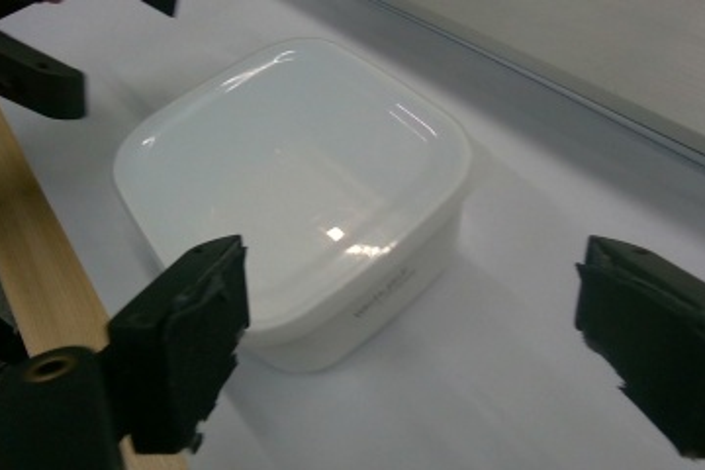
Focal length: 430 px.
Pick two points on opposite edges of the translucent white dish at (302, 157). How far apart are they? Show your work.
True span ≈ 12.9 cm
Edges: (202, 85), (412, 296)
Span in pixels = √((412 − 202)² + (296 − 85)²) = 298 px
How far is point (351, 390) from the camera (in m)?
0.176
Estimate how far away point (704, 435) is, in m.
0.065
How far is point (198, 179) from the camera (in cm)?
15.8
